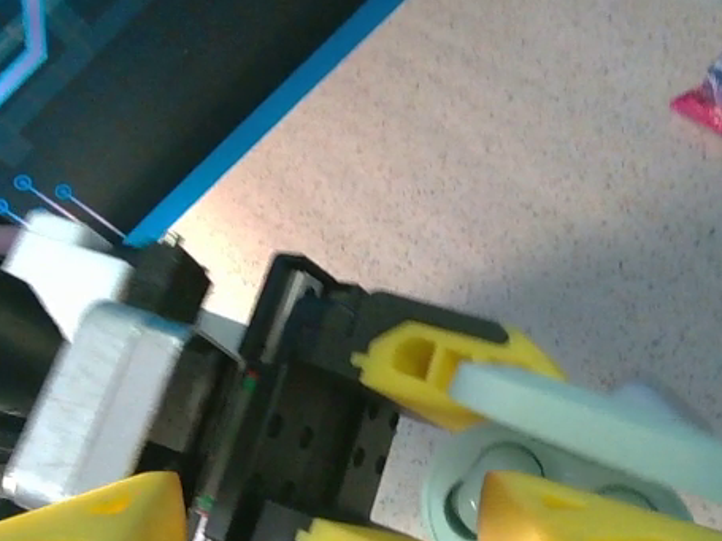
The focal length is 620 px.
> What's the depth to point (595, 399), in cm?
11.8
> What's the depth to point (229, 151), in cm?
72.6
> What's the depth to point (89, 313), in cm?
11.7
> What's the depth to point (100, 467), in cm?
10.6
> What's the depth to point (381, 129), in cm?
61.2
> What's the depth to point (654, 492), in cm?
13.4
